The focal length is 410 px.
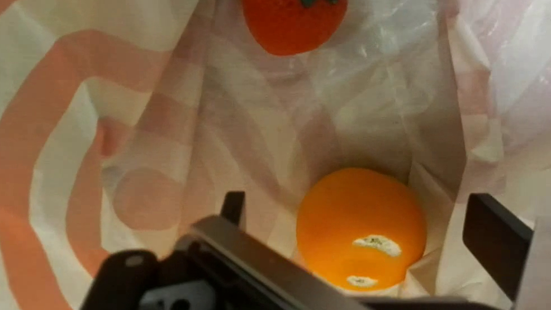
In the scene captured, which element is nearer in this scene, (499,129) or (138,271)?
(138,271)

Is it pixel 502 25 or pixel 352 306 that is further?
pixel 502 25

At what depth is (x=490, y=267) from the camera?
143 millimetres

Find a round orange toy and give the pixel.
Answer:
[336,203]

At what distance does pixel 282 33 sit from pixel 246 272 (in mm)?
111

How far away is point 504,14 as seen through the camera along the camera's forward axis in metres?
0.18

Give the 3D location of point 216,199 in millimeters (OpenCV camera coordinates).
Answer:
(-36, 27, 254)

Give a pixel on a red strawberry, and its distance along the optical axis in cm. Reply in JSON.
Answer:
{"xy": [295, 23], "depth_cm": 16.8}

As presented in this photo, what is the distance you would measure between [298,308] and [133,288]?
3.8 centimetres

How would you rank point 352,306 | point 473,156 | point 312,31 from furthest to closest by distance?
point 473,156 > point 312,31 > point 352,306

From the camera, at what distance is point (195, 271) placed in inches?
4.25

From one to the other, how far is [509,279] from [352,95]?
116 mm

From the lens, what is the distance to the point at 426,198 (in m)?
0.23

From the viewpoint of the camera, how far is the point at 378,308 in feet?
0.30

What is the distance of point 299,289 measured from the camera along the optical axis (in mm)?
88

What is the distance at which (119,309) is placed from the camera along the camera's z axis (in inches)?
3.39

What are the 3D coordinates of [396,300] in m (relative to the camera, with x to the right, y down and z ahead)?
(0.028, 0.034, 0.095)

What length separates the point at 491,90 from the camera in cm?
19.9
